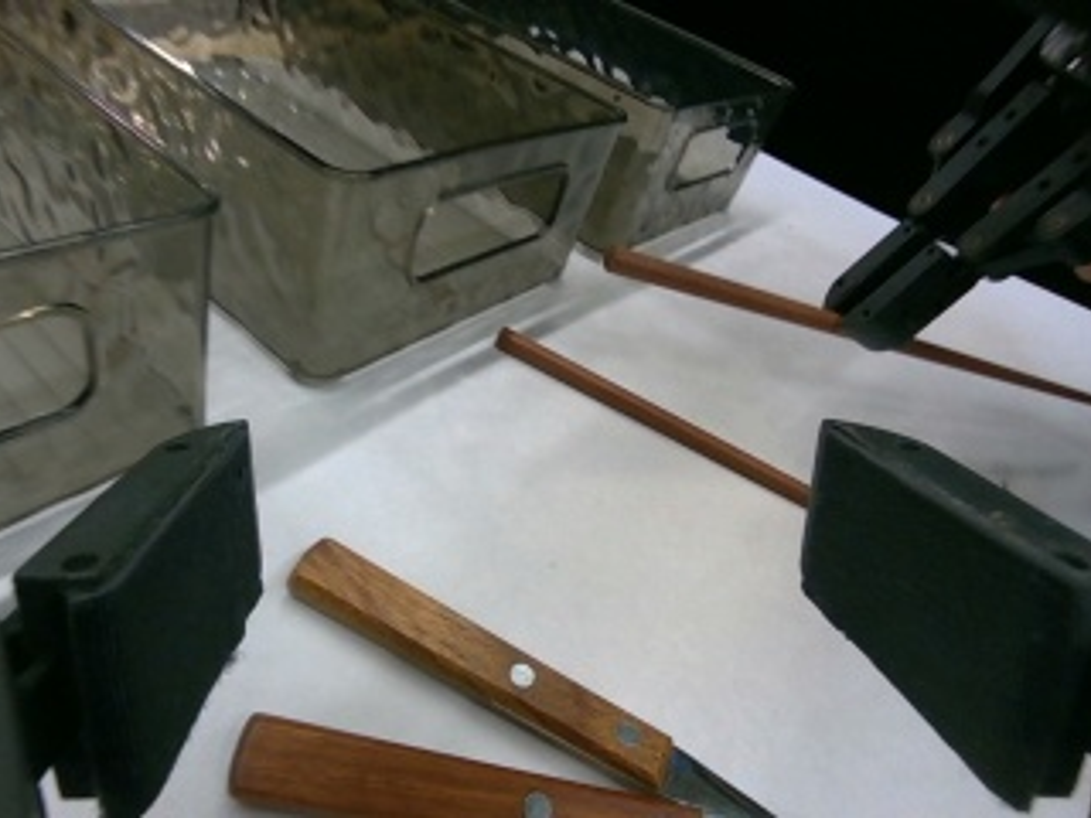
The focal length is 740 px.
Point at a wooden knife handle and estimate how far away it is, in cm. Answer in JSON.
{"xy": [339, 584], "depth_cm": 18.0}
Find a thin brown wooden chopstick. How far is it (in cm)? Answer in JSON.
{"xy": [782, 308], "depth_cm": 26.8}
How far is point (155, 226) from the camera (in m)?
0.157
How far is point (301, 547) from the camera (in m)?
0.198
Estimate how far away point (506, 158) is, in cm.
24.2
